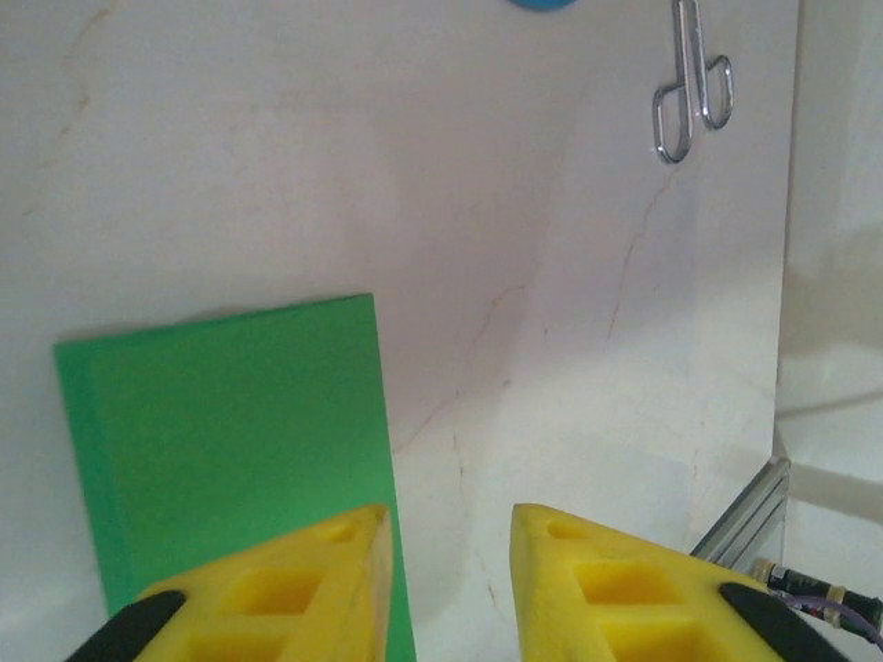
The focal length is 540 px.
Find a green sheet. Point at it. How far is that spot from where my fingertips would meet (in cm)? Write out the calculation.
Where the fingertips would meet: pixel (451, 532), depth: about 9.4 cm
Green sheet: pixel (228, 433), depth: about 16.7 cm
Forward = object depth - fingertip depth = 16.7 - 9.4 = 7.3 cm
Right of the fingertips: about -6.8 cm
Down from the fingertips: about -0.3 cm
Distance = sqrt(forward^2 + right^2 + down^2) = sqrt(7.3^2 + (-6.8)^2 + (-0.3)^2) = 10.0 cm
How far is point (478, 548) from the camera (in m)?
0.258
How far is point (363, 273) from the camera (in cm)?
19.4
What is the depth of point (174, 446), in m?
0.155
